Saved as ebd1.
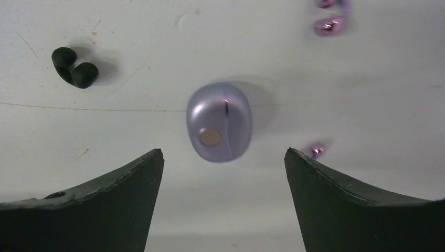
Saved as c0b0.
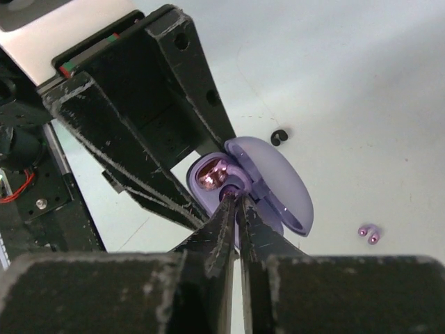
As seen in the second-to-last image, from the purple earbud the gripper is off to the left.
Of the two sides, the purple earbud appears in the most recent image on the right.
